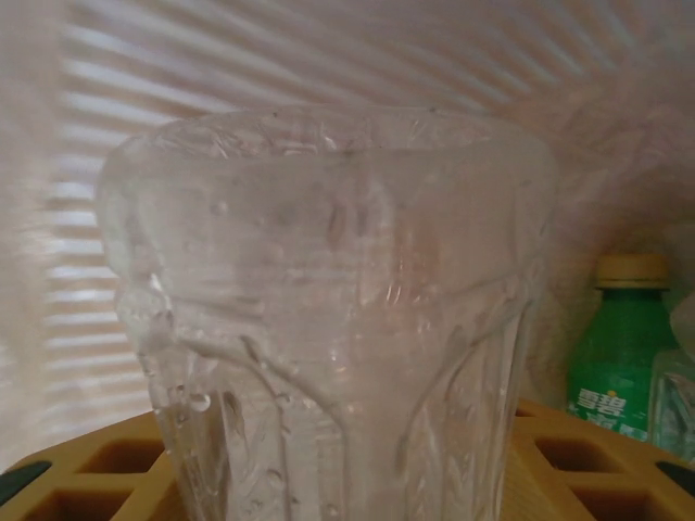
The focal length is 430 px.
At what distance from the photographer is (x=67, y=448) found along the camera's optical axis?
0.07 metres

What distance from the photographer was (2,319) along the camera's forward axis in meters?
0.09

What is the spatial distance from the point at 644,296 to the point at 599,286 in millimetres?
20

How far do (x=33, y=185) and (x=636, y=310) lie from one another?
0.25 metres

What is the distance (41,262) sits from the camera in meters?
0.09

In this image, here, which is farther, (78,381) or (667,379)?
(667,379)

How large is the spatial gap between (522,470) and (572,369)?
0.18 m

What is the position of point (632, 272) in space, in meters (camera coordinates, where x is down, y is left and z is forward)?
(0.007, -0.143, 0.214)

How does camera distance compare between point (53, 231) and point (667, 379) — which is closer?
point (53, 231)

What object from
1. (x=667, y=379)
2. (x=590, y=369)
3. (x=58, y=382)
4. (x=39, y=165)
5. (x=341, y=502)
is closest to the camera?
(x=341, y=502)

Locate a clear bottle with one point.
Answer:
(326, 326)

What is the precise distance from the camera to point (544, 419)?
0.253 ft

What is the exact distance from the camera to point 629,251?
0.22 m

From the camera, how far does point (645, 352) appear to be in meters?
0.20

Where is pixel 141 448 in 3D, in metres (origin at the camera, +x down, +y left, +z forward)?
(0.032, 0.035, 0.071)

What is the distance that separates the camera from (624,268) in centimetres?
21.6

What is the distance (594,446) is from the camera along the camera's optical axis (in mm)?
71

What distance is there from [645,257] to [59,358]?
0.24 metres
